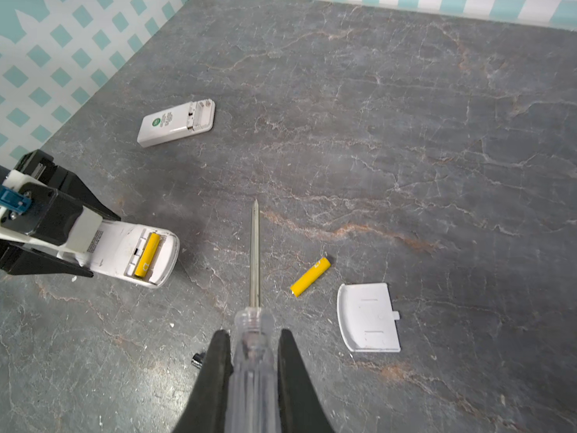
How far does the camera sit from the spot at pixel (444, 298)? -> about 231 mm
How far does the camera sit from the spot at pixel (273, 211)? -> about 294 mm
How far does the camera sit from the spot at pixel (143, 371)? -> about 255 mm
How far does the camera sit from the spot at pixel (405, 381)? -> about 215 mm
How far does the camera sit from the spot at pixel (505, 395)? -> about 202 mm
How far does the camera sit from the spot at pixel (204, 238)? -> about 300 mm
